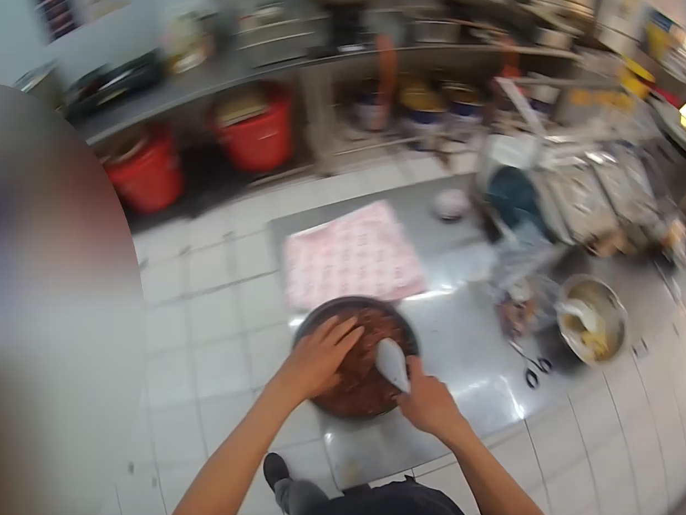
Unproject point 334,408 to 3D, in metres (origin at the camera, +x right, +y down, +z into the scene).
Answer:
(-0.014, 0.264, 0.558)

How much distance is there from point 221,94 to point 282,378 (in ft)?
6.481

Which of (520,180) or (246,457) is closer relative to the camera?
(246,457)

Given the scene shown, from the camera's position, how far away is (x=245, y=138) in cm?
191.5

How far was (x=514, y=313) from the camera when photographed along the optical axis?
2.332ft

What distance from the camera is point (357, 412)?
56.6cm

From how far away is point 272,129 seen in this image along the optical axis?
6.199 feet

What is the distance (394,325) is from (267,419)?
1.041 ft

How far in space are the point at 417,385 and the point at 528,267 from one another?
0.420m

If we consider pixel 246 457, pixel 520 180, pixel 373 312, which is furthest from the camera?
pixel 520 180

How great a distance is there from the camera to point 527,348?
2.280 feet

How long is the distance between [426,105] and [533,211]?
1.737m

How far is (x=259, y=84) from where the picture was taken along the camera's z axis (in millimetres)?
1685

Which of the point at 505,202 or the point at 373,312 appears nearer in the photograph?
the point at 373,312

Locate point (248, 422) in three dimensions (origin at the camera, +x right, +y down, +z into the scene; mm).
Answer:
(-124, 219, 401)

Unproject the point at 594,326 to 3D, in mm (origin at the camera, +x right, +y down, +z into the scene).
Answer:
(645, 165, 681)

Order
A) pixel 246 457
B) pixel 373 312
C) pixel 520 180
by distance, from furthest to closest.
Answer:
pixel 520 180, pixel 373 312, pixel 246 457

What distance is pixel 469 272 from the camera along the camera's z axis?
33.54 inches

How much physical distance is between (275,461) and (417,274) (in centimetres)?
106.5

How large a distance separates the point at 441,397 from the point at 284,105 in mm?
1747

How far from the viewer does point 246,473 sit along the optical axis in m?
0.363

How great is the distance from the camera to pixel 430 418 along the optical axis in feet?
1.380
